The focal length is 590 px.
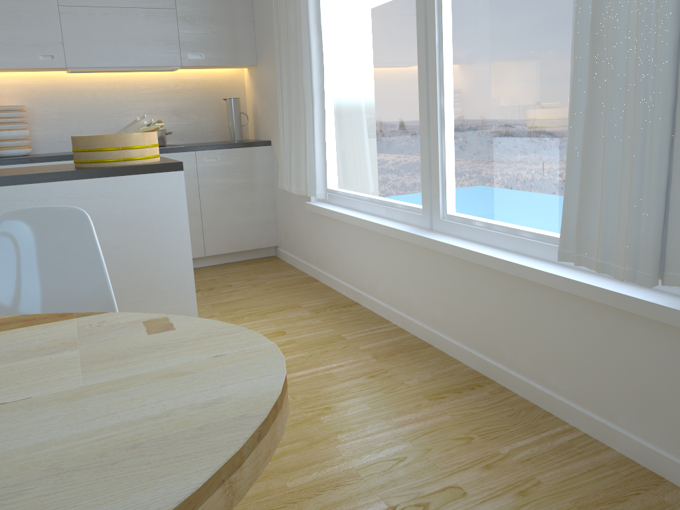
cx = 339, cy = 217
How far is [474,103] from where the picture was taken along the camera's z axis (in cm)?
249

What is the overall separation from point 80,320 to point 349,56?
2.60 meters

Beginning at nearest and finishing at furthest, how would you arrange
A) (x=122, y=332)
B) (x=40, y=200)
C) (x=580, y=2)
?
(x=122, y=332)
(x=580, y=2)
(x=40, y=200)

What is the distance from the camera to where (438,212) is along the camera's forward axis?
109 inches

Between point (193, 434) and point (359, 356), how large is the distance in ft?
6.77

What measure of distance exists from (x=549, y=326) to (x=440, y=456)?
0.61m

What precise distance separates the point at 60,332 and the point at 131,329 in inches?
5.6

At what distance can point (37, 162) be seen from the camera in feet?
13.0

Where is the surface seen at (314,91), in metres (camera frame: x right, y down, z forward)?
(-0.16, -0.77, 3.57)

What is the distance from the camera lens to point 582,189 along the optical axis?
176cm

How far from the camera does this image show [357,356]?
275 cm

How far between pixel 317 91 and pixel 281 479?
7.70ft

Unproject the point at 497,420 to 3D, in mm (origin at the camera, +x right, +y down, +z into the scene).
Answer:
(570, 731, 2125)

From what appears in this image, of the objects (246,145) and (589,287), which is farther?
(246,145)

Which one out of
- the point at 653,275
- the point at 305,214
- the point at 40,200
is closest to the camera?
the point at 653,275

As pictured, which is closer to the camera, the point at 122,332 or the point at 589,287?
the point at 122,332

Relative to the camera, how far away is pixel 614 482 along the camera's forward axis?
174 cm

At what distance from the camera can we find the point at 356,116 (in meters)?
3.48

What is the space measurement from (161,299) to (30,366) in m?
1.69

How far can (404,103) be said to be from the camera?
118 inches

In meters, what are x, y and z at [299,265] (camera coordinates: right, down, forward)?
(-0.30, 0.35, 4.37)

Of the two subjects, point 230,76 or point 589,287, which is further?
point 230,76

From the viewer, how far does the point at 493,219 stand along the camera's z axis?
2.47 meters
